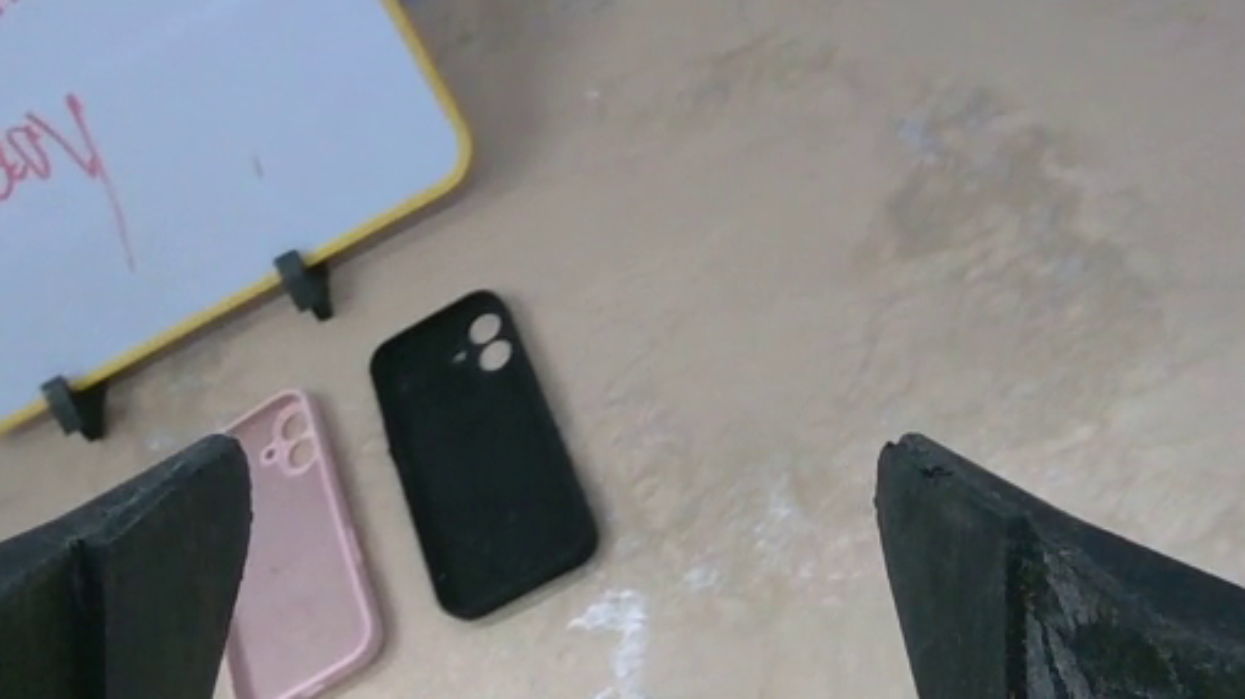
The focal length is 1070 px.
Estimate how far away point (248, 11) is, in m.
0.506
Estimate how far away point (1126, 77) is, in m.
0.450
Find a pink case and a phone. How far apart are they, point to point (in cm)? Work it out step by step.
Pink case: at (305, 631), depth ~ 47.4 cm
Phone: at (491, 489), depth ~ 46.9 cm
Difference in the image plane ~ 10.5 cm
Depth difference = 47.4 - 46.9 = 0.5 cm
Distance = sqrt(difference in the image plane**2 + depth difference**2) = sqrt(10.5**2 + 0.5**2) = 10.5 cm
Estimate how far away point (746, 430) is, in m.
0.441
